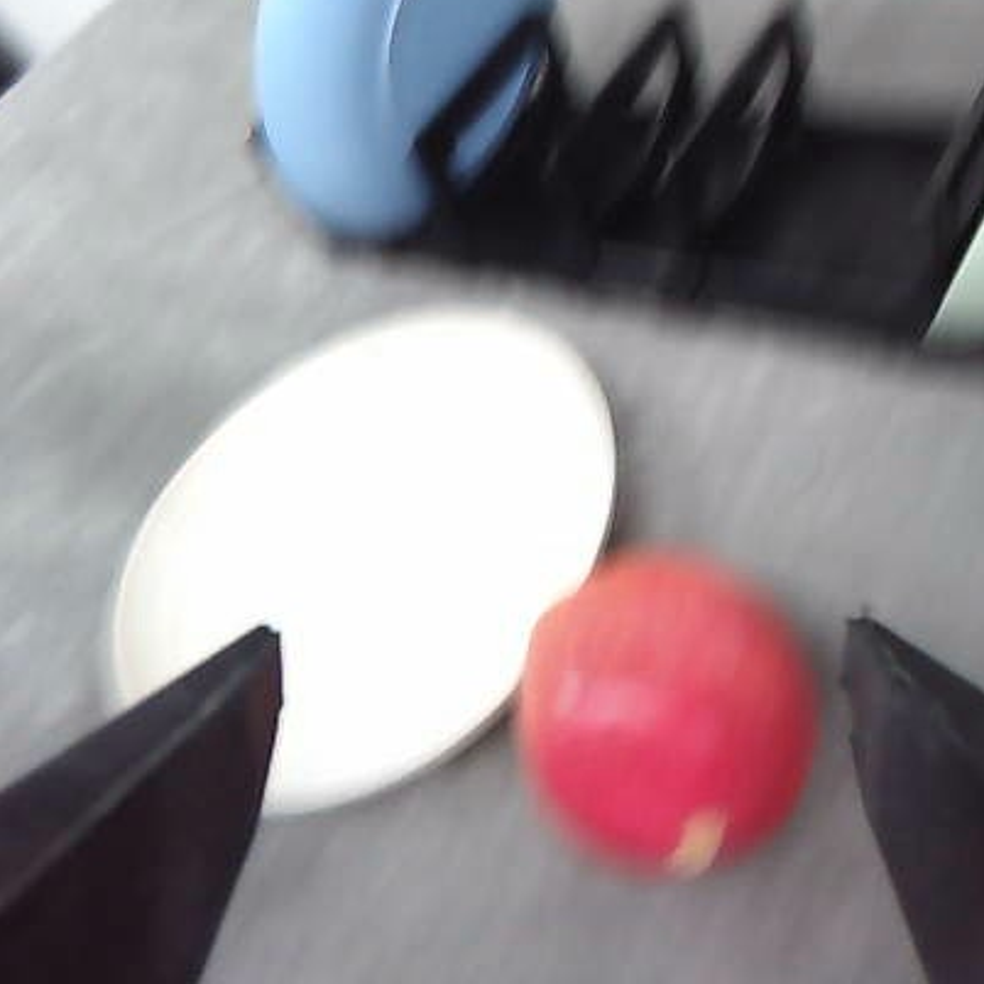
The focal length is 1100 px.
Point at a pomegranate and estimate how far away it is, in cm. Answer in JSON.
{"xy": [667, 708], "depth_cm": 26.1}
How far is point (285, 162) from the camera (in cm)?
42.5
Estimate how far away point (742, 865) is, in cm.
29.7
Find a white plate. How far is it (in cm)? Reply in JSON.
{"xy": [370, 534], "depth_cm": 42.6}
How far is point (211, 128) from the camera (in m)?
0.687
